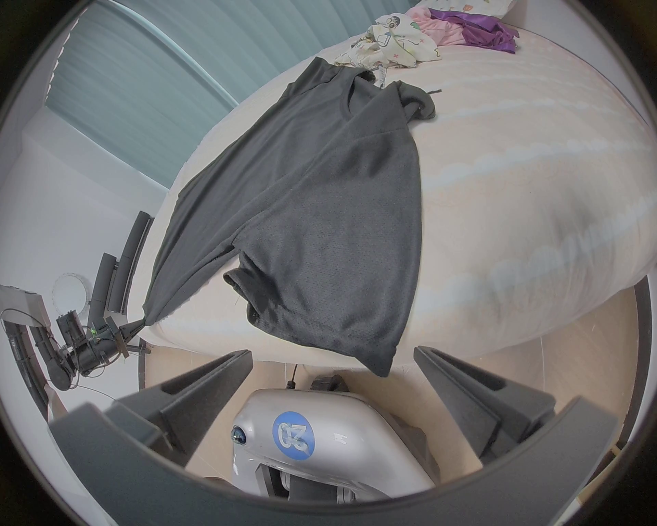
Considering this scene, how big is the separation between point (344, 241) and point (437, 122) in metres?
0.146

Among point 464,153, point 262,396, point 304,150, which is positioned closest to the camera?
point 464,153

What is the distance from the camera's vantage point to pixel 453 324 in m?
0.087

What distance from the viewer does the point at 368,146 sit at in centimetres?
13.8

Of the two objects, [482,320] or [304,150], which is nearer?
[482,320]

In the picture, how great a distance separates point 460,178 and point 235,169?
0.319m

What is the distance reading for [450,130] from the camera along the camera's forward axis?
11.2 cm

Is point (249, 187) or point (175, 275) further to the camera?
point (175, 275)

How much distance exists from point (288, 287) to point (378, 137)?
15.1 cm

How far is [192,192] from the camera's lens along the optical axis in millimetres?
364

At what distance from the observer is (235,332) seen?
153 millimetres

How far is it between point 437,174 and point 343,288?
0.104m

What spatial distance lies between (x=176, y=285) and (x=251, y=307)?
0.202 meters

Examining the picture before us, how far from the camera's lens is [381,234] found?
109 mm

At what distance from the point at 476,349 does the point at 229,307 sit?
8.20 inches

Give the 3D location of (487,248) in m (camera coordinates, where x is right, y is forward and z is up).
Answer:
(0.091, 0.080, 0.008)

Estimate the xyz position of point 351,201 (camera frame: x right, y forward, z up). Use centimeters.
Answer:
(1.8, 12.7, 4.6)

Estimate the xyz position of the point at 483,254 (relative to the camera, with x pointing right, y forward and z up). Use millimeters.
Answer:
(88, 81, 5)

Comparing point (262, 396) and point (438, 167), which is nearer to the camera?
point (438, 167)

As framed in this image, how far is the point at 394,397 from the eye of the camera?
395 mm

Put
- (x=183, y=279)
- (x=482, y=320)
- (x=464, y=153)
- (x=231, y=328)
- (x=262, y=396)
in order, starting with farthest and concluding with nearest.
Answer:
(x=262, y=396) > (x=183, y=279) > (x=231, y=328) > (x=464, y=153) > (x=482, y=320)

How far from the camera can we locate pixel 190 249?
0.795 feet

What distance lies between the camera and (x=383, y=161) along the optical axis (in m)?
0.124
